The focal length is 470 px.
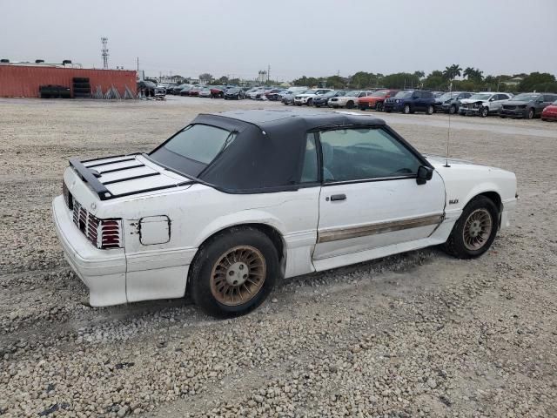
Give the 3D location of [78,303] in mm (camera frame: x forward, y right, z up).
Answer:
(3561, -1522, -720)

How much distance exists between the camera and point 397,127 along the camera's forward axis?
19.0 meters

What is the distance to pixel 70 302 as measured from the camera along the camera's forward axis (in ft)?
11.7

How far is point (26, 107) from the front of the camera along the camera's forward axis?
24156mm

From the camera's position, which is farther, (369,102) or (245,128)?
(369,102)

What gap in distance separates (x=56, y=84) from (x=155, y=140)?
2977 cm

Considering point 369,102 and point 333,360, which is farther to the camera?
point 369,102

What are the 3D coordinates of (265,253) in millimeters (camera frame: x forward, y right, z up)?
(3439, -99, -330)

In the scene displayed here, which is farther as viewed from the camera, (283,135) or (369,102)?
(369,102)

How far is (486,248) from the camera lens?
4.89 m

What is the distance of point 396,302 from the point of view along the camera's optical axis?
3.84 m

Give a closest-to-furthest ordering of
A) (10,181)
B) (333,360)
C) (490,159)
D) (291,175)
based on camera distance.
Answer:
1. (333,360)
2. (291,175)
3. (10,181)
4. (490,159)

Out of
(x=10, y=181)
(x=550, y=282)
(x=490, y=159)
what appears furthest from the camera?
(x=490, y=159)

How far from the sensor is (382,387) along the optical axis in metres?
2.79

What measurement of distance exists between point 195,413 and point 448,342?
1.82 meters

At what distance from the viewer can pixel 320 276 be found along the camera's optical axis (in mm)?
4258

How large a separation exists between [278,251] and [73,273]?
184 centimetres

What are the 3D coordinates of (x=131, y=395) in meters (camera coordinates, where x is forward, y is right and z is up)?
(2.63, -0.83, -1.05)

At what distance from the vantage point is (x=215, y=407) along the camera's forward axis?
8.46 ft

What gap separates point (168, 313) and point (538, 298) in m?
3.10

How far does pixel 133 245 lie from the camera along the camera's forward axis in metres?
2.99

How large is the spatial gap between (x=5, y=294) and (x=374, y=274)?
311 cm

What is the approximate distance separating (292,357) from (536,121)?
27.5 m
